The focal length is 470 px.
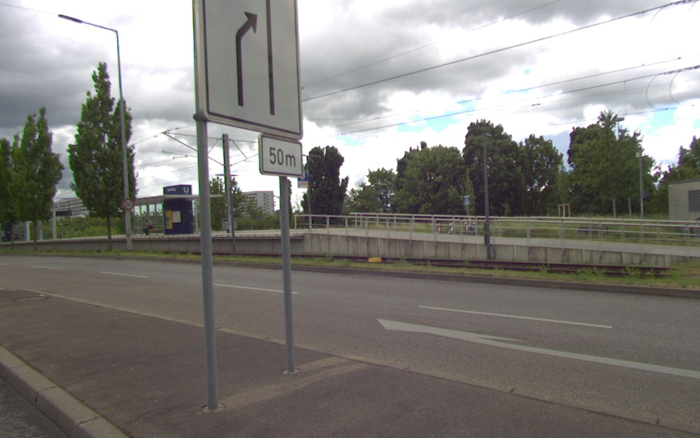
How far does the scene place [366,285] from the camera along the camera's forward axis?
36.4 ft

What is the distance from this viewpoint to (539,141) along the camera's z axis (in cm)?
4702

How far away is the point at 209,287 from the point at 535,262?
11153 millimetres

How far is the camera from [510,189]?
42.7 metres

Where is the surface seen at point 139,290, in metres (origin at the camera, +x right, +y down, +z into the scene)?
(-5.01, 1.65, 11.44)

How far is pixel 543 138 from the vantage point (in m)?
47.0

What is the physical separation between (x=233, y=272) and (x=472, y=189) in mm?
27085

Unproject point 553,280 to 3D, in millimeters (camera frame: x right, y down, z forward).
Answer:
(4378, 1284, 9931)

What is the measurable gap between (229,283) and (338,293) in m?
3.69

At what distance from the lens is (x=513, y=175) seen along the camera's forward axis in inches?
1684

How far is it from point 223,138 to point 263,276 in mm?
19999

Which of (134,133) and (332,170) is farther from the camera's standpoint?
(332,170)

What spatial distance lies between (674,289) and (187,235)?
1260 inches

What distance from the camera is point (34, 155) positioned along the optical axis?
33.1 metres

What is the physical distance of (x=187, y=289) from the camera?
1132 cm

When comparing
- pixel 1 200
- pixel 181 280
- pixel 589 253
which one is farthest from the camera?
pixel 1 200

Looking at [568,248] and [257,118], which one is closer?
[257,118]

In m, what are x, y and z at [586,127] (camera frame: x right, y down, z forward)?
(22.44, -8.43, 43.63)

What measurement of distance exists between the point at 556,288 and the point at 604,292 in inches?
36.9

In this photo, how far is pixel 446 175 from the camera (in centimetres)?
4361

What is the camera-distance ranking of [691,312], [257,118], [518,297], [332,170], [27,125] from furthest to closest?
[332,170] > [27,125] > [518,297] > [691,312] > [257,118]

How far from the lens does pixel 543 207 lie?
46.2 m

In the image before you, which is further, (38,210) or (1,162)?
(1,162)
